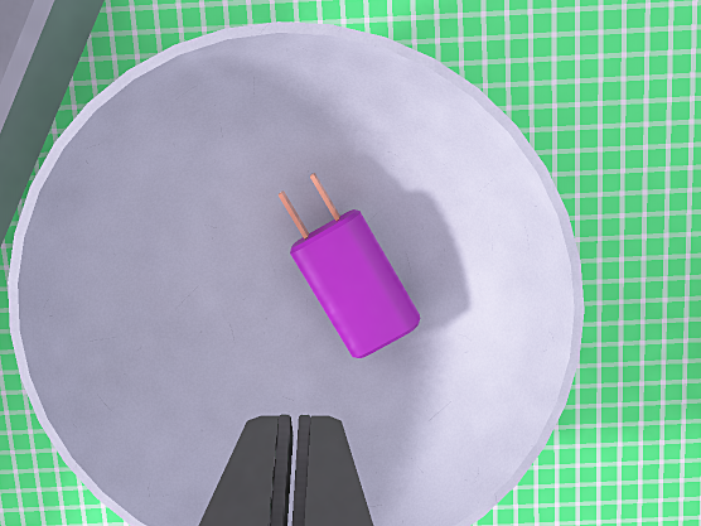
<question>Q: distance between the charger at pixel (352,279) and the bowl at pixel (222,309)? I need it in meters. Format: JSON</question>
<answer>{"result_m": 0.055}</answer>
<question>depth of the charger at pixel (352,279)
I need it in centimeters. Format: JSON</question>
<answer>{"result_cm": 28.5}</answer>
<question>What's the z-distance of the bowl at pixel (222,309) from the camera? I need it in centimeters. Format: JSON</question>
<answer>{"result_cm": 30.9}</answer>
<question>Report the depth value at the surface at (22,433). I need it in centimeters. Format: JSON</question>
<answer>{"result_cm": 32.7}</answer>
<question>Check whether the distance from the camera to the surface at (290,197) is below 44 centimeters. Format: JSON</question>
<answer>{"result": true}</answer>
